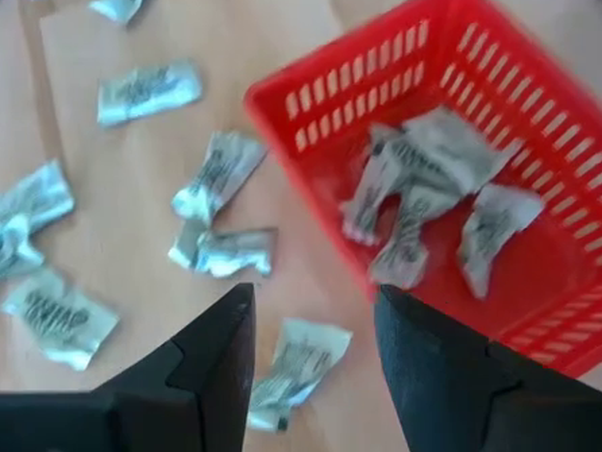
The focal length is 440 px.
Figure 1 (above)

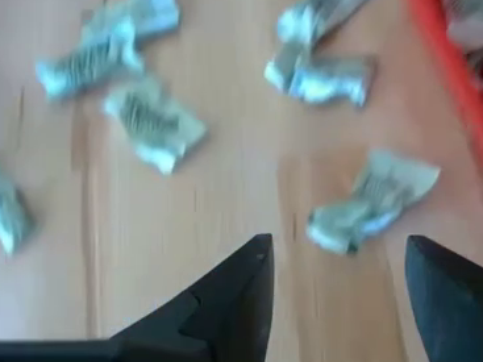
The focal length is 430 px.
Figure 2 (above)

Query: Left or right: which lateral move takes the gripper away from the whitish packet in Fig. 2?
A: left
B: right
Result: A
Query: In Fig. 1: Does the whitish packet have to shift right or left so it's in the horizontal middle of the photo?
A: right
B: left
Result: B
